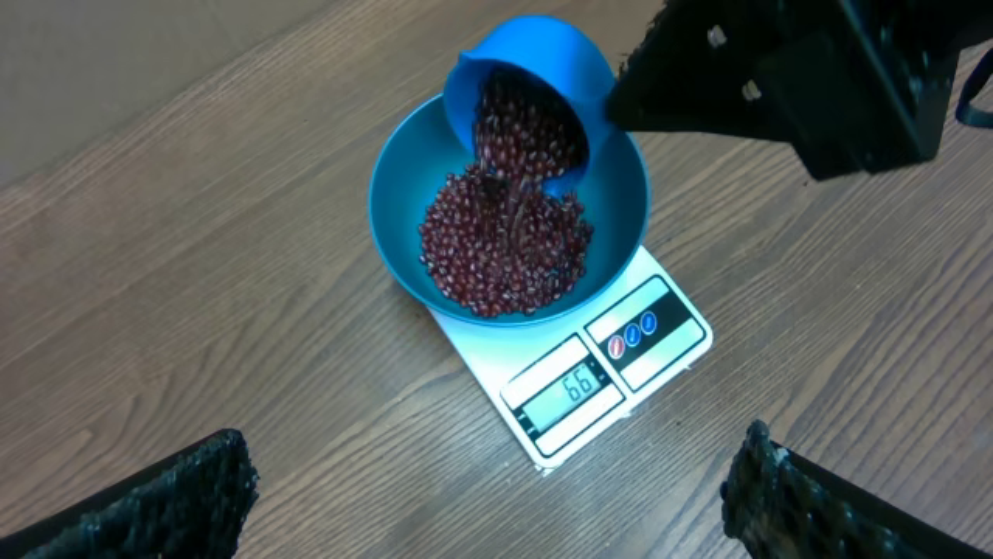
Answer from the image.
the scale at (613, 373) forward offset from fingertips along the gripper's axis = 8 in
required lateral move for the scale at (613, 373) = Right
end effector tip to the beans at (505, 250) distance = 10 in
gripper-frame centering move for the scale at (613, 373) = Right: 3 in; down: 5 in
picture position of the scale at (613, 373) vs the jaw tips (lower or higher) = Higher
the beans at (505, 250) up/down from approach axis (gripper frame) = Down: 2 in
